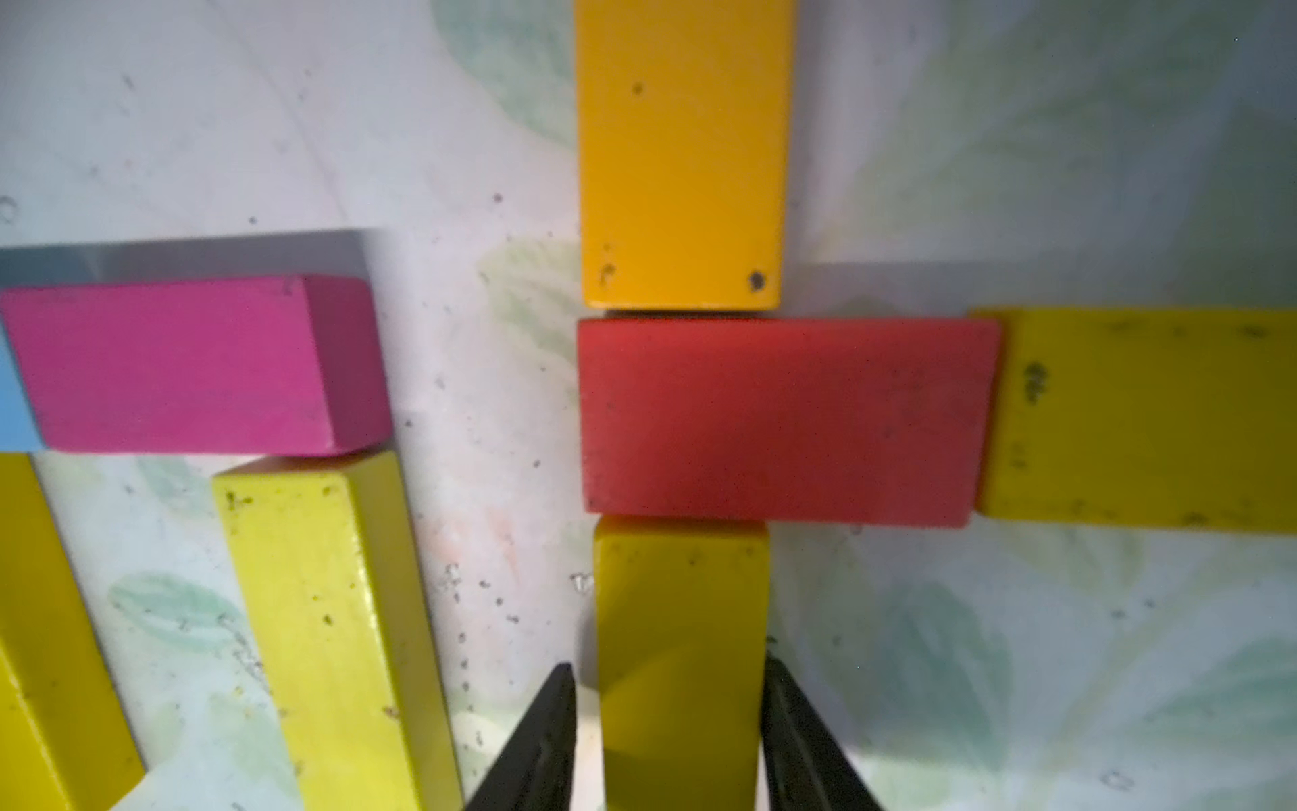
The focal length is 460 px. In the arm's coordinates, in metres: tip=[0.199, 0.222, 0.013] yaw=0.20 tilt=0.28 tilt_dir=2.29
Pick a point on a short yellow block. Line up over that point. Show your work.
Short yellow block: at (681, 576)
Spot straight below the gripper: (672, 676)
Offset right in the picture: about 0.002 m
Offset up in the picture: about 0.029 m
Picture right, in the arm's axes = (cos(yaw), sin(yaw)) = (cos(0.20), sin(0.20)) = (0.980, 0.199)
Picture up, in the arm's axes = (-sin(yaw), cos(yaw)) = (-0.199, 0.980)
Move = offset right * picture right + offset up * picture up = 0.002 * (0.980, 0.199) + 0.029 * (-0.199, 0.980) = (-0.004, 0.029) m
New position = tip + move = (0.199, 0.222) + (-0.004, 0.029) = (0.195, 0.251) m
Distance to move = sqrt((-0.004)^2 + 0.029^2) = 0.029 m
Lined up already (within 0.02 m)? 0.029 >= 0.02, so no
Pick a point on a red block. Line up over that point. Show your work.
Red block: at (745, 418)
Spot straight below the gripper: (672, 676)
Offset right in the picture: about 0.011 m
Offset up in the picture: about 0.055 m
Picture right, in the arm's axes = (cos(yaw), sin(yaw)) = (cos(0.20), sin(0.20)) = (0.980, 0.199)
Picture up, in the arm's axes = (-sin(yaw), cos(yaw)) = (-0.199, 0.980)
Move = offset right * picture right + offset up * picture up = 0.011 * (0.980, 0.199) + 0.055 * (-0.199, 0.980) = (0.000, 0.056) m
New position = tip + move = (0.199, 0.222) + (0.000, 0.056) = (0.199, 0.278) m
Distance to move = sqrt(0.000^2 + 0.056^2) = 0.056 m
Lined up already (within 0.02 m)? 0.056 >= 0.02, so no
